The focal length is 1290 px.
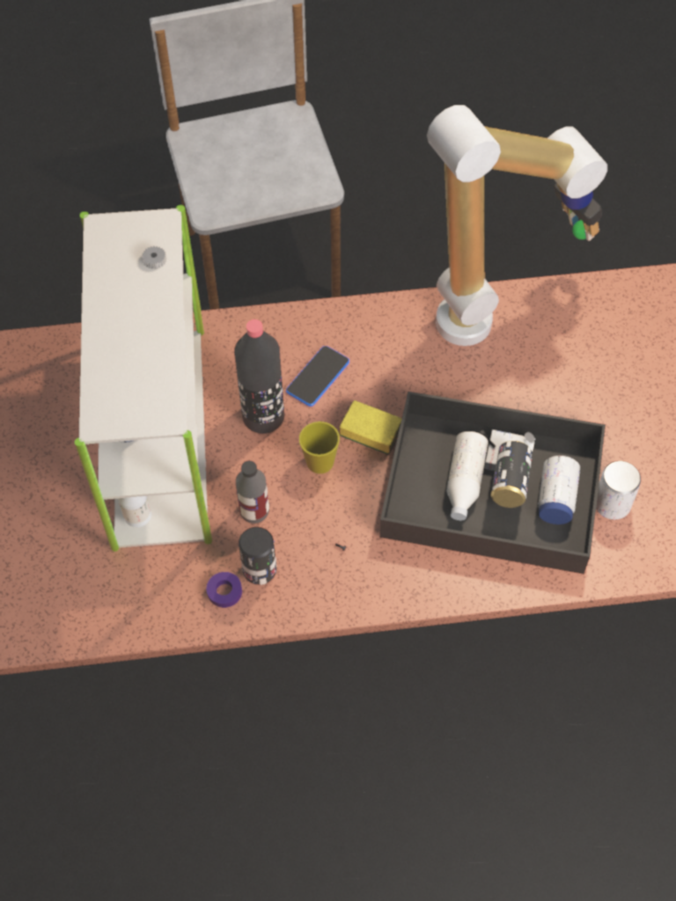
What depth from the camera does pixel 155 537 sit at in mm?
2525

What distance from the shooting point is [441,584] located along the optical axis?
2478 millimetres

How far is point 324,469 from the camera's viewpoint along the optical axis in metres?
2.588

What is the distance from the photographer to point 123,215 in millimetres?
2441

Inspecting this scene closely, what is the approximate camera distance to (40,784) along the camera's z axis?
3240 millimetres

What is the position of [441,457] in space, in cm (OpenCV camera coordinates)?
(20.9, 1.3, 262.1)

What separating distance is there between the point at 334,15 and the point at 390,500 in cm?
270.3

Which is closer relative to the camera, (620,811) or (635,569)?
(635,569)

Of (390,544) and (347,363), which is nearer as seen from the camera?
(390,544)

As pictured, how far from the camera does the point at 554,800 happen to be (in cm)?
321.3

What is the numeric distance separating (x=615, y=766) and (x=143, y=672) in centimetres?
123.6

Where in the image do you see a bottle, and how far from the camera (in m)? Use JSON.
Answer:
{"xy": [260, 379], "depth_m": 2.487}

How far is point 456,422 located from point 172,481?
0.633 m

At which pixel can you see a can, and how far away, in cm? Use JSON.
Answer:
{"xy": [511, 473], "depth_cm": 248.2}

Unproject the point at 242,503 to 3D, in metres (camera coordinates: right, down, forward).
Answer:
(-0.184, 0.102, 2.491)

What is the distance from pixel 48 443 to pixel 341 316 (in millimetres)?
678

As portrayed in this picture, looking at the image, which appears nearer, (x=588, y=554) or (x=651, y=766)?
(x=588, y=554)

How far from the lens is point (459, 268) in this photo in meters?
2.577

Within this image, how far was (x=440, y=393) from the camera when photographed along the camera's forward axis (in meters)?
2.704
